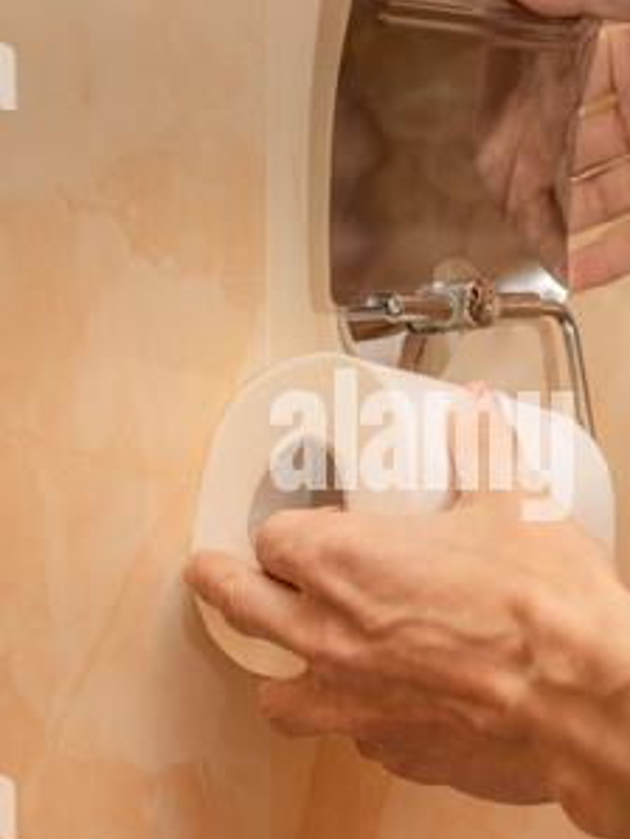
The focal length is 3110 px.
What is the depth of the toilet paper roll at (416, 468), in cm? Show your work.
Edge pixels: (193, 516), (615, 513)
Physical size ≈ 14.7 cm
Size in pixels = sqrt((615 - 193)^2 + (516 - 513)^2) = 422 px
Depth = focal length * physical size / size in pixels = 3110 * 14.7 / 422 = 108.3 cm
